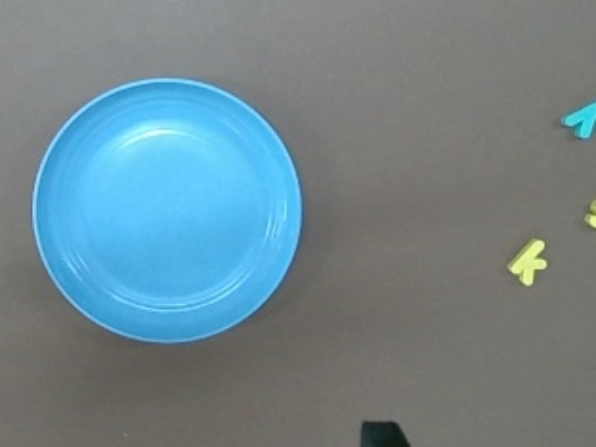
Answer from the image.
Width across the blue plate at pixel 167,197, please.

approx. 197 mm

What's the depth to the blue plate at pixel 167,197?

approx. 561 mm

